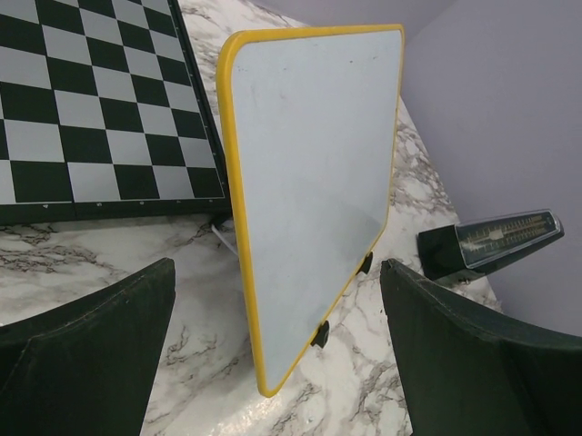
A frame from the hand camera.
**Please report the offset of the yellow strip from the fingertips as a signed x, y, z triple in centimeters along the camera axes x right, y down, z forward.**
(-2.0, -11.0, 2.7)

